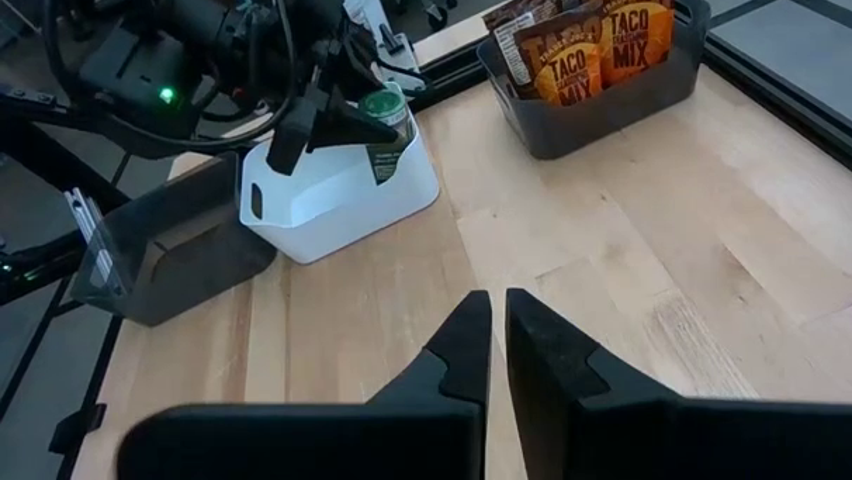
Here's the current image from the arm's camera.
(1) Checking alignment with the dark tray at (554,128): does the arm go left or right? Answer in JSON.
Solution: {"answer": "right"}
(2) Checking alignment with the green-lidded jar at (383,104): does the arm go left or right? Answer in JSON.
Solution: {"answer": "left"}
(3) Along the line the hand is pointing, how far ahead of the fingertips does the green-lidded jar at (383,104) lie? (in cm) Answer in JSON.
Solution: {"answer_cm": 33.0}
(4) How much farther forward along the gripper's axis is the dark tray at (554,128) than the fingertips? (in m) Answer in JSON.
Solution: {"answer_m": 0.339}
